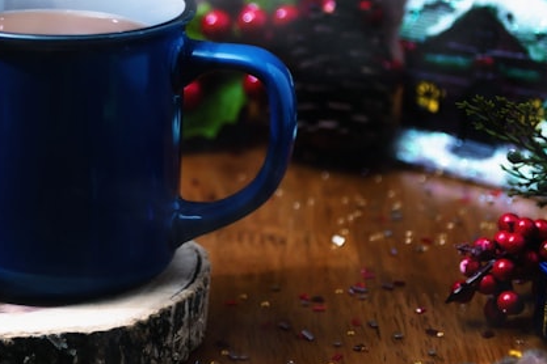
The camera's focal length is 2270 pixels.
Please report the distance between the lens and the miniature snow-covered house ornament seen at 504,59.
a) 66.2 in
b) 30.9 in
b) 30.9 in
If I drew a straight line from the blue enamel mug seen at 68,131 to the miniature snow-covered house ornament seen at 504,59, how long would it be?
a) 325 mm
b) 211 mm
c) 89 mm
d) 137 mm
b) 211 mm
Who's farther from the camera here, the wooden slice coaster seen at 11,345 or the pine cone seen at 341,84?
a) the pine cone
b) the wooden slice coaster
a) the pine cone
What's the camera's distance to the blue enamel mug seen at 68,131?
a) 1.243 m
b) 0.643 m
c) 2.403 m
b) 0.643 m
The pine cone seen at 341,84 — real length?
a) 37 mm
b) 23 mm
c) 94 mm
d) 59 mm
d) 59 mm
